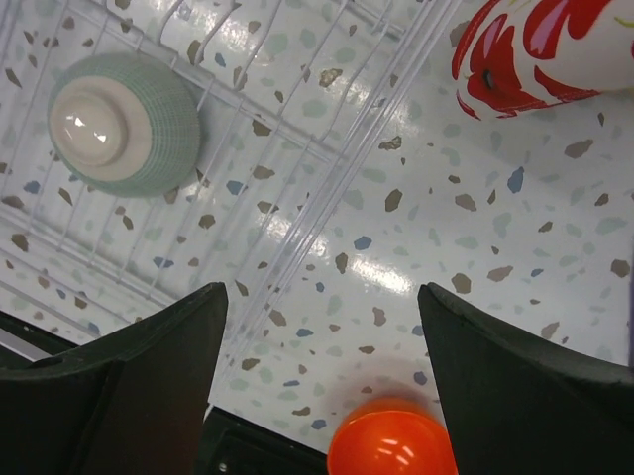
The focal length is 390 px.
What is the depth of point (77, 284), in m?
0.377
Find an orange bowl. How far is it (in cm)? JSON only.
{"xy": [388, 435], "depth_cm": 37.1}
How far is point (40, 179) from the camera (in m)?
0.353
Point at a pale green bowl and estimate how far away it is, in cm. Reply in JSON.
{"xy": [165, 99], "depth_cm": 27.4}
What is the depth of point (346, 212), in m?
0.341
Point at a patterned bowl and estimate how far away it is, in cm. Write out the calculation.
Pixel: (124, 126)
Endpoints: (123, 53), (123, 196)
Size in pixels = 196 - 53 = 143 px
True size ≈ 10.2 cm
Depth = focal length × true size / size in pixels = 390 × 10.2 / 143 = 27.8 cm
